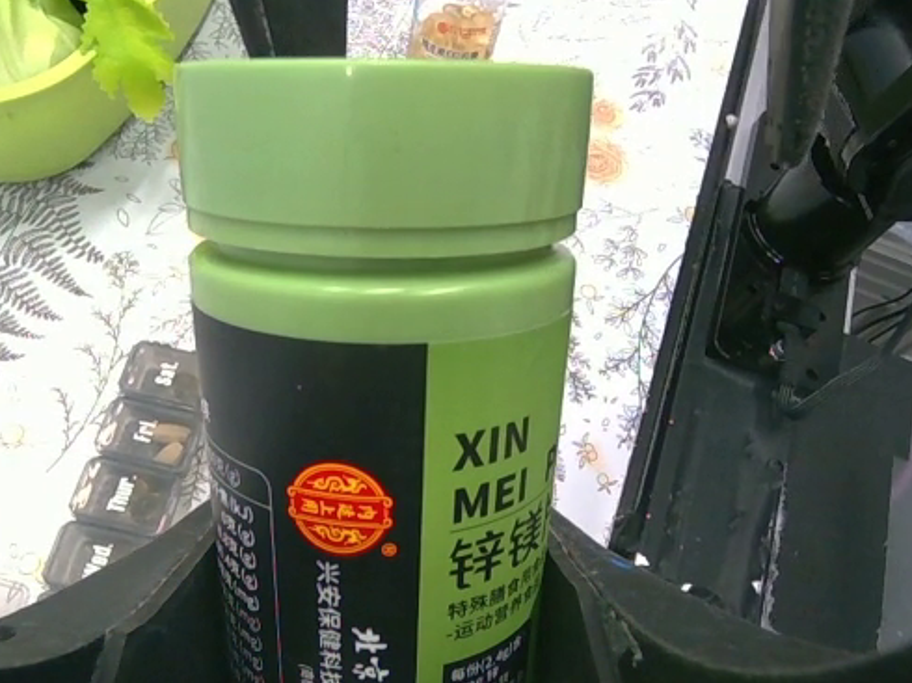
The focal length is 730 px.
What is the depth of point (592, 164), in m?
0.437
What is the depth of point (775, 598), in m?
0.335
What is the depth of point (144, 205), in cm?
38.6
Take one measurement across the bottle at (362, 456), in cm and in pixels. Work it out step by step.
Real span: about 4.4 cm
Opposite edges: (209, 456), (555, 456)
Apparent span = 555 - 209 = 346 px
